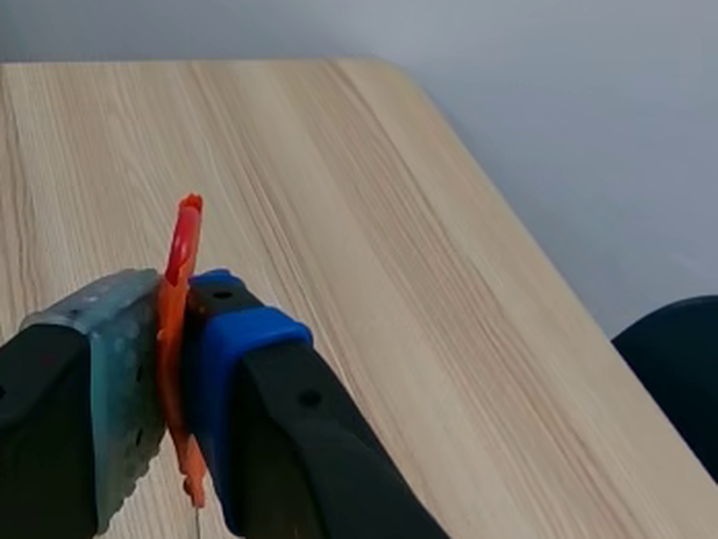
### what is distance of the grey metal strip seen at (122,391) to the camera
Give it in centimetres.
10.9 centimetres.

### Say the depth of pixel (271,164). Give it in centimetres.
65.9 centimetres.

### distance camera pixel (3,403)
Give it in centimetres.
8.2 centimetres.

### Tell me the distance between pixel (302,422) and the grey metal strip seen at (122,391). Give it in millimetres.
36 millimetres.

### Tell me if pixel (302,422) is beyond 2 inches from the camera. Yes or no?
Yes.

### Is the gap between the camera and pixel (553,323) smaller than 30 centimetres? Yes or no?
No.

